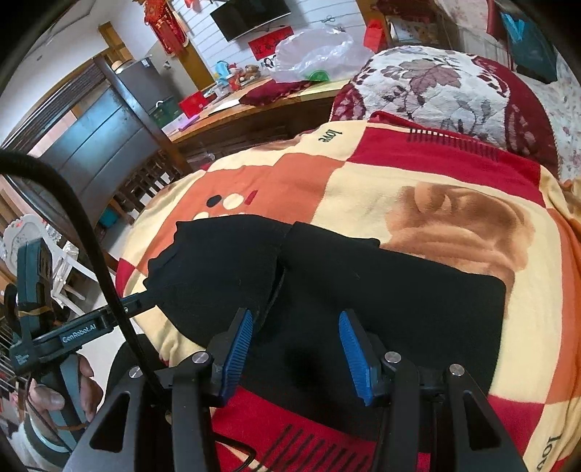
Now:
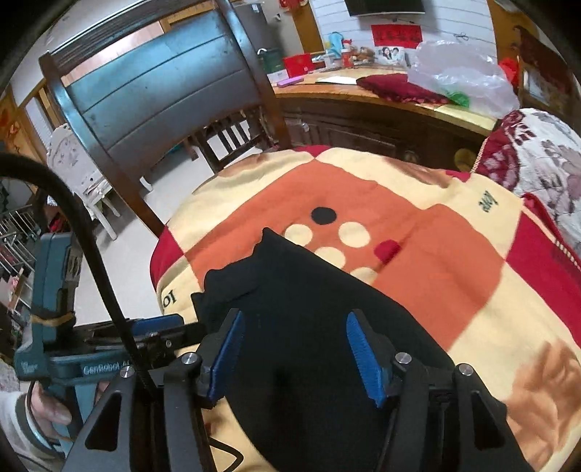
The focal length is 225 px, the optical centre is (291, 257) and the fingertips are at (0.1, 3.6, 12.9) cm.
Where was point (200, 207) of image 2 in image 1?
[139, 234]
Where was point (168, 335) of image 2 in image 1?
[125, 303]
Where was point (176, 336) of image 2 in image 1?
[131, 302]
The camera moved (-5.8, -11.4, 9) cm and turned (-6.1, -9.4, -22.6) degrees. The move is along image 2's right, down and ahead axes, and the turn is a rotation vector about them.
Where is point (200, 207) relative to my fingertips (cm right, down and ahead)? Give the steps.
In image 1: (139, 234)
Lens distortion: too large to triangulate
Depth by eye: about 31.8 cm
Right of the camera: about -13.9 cm
Down from the camera: about -7.7 cm
Offset = (right, down, depth) - fingertips = (-13.9, -7.7, 31.8) - (0.1, 3.6, 12.9) = (-14.0, -11.3, 18.9) cm
Between the fingers? no
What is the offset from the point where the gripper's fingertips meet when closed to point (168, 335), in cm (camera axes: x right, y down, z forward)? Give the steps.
In image 1: (125, 303)
Lens distortion: too large to triangulate
Depth by eye: about 14.6 cm
Right of the camera: about -9.5 cm
Down from the camera: about 6.0 cm
Offset = (right, down, depth) - fingertips = (-9.5, 6.0, 14.6) - (0.1, 3.6, 12.9) = (-9.6, 2.4, 1.7) cm
Between the fingers? no
